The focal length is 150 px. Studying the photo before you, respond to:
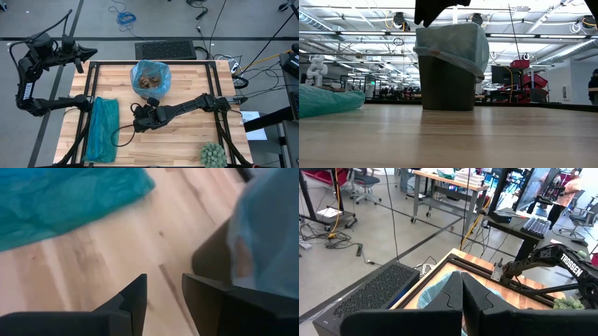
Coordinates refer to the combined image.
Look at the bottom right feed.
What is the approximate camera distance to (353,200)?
3639 millimetres

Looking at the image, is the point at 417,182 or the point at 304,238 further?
the point at 417,182

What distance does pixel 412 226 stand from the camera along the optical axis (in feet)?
10.347

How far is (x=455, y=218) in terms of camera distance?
12.944 ft

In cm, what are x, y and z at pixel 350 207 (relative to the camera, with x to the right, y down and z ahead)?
(-218.1, -102.9, 331.2)

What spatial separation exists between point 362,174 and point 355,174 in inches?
6.69

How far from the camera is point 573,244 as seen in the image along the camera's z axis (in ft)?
3.945

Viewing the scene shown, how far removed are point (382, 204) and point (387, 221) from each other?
3.433ft

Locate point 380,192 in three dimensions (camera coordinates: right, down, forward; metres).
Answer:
(-2.127, -1.890, 4.616)

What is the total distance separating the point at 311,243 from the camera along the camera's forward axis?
6.695 feet

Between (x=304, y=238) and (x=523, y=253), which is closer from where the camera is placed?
(x=523, y=253)

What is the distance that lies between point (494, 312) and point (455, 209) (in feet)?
11.162

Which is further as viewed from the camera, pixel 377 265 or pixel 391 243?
pixel 391 243

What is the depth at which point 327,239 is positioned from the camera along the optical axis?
85.67 inches

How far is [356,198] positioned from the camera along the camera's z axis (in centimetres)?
368.2

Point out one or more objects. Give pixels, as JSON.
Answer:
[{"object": "bag", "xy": [432, 296]}]

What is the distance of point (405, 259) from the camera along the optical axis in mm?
2170

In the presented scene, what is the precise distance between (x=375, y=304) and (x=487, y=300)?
0.930 metres
